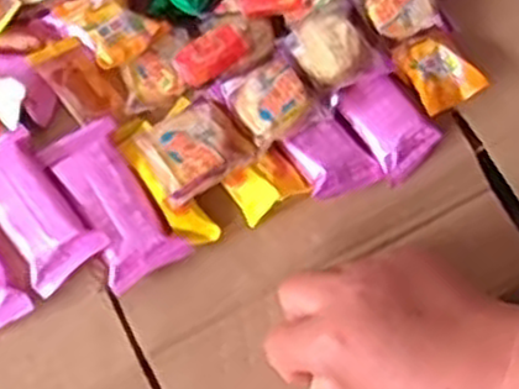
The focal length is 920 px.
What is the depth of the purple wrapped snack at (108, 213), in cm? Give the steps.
Edge pixels: (71, 133), (152, 273)
Real size: about 9.0 cm
Size in pixels = sqrt((152 - 71)^2 + (273 - 133)^2) = 162 px
Distance = focal length * real size / size in pixels = 920 * 9.0 / 162 = 51.1 cm
